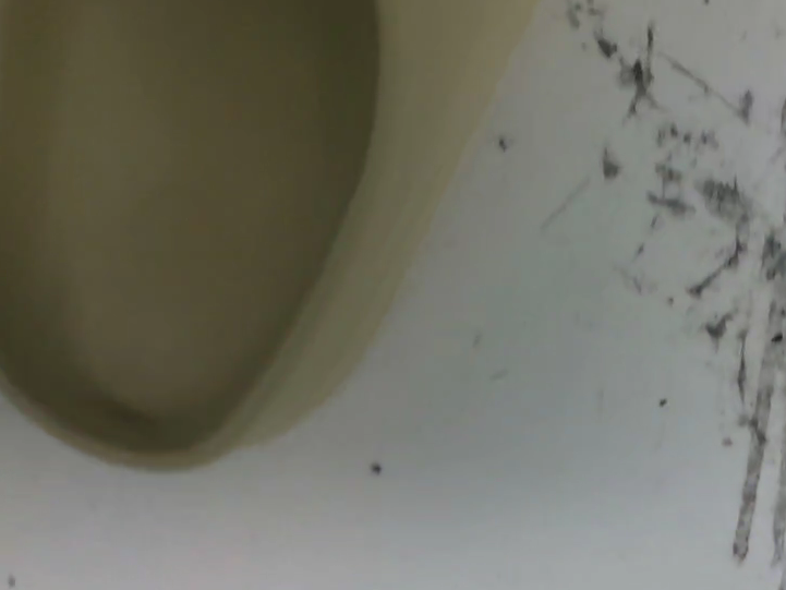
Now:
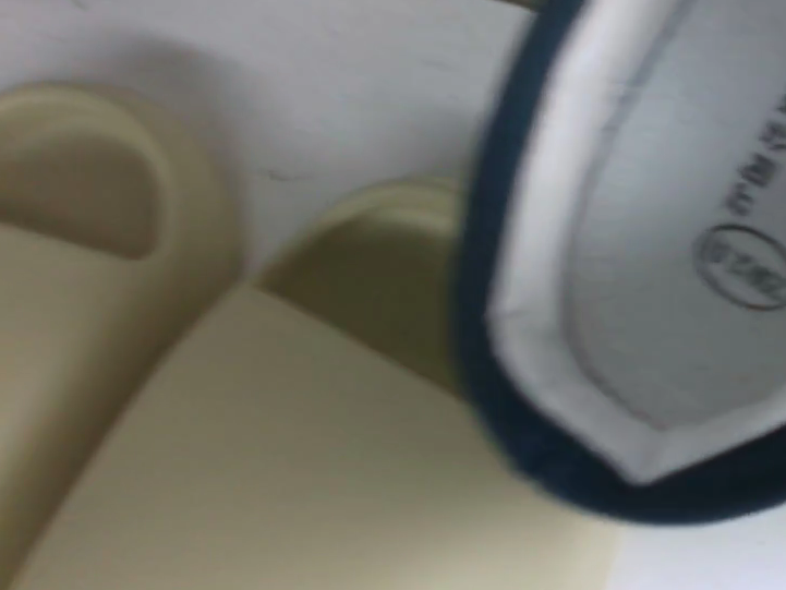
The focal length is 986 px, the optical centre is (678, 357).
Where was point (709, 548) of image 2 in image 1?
out of view
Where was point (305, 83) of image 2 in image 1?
out of view
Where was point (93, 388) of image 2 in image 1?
out of view
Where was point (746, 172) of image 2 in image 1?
out of view
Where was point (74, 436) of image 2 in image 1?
out of view
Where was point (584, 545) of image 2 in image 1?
out of view
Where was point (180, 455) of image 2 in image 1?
out of view
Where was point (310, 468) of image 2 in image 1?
out of view
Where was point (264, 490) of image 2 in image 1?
out of view
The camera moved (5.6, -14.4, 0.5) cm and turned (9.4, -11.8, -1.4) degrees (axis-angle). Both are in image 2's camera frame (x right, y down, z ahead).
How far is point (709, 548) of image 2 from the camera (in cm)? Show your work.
In image 1: out of view, so can't triangulate
Depth by eye ≈ 24.9 cm
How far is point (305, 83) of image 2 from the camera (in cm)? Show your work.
In image 1: out of view, so can't triangulate
Depth by eye ≈ 27.2 cm
